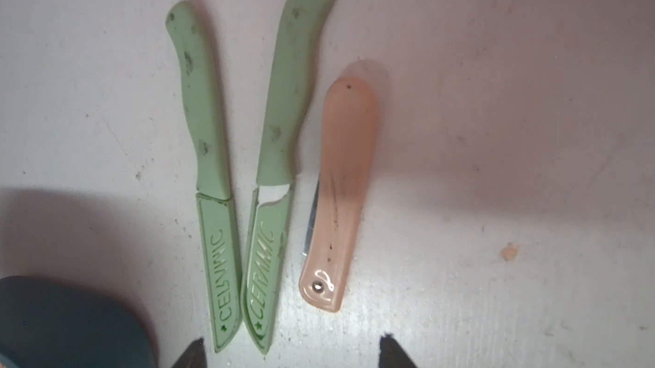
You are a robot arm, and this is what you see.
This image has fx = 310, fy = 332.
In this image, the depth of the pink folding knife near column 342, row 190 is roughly 14.0 cm.
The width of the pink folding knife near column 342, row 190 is 2.2 cm.
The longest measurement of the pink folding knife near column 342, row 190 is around 10.3 cm.
